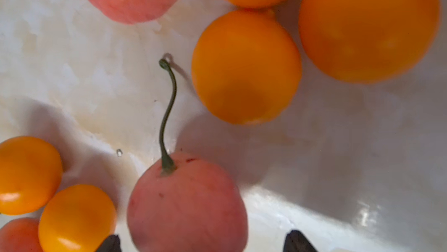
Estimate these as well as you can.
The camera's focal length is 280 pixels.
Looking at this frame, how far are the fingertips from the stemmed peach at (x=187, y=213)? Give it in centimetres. 1.9 centimetres in a straight line.
